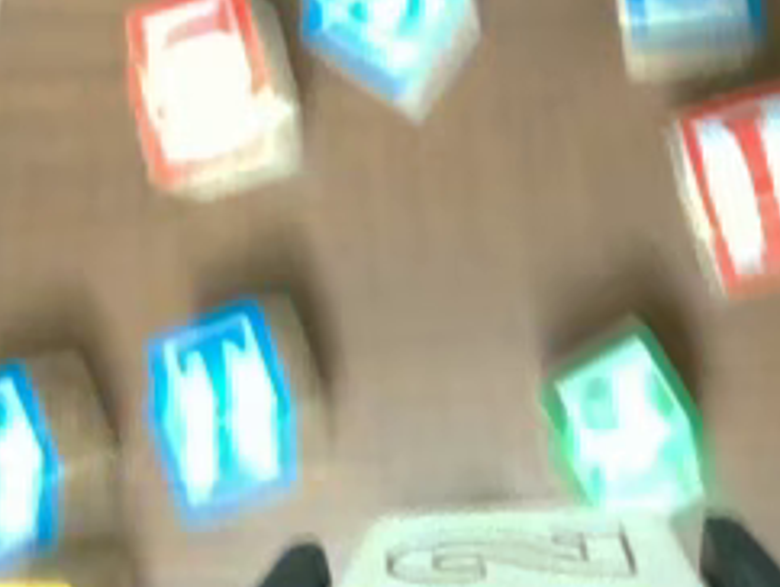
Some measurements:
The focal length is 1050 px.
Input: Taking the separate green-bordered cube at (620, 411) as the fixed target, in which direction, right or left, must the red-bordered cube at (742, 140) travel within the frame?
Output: Left.
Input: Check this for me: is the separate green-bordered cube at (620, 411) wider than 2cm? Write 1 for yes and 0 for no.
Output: 1
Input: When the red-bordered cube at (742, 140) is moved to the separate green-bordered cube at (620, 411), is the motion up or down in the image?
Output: Down.
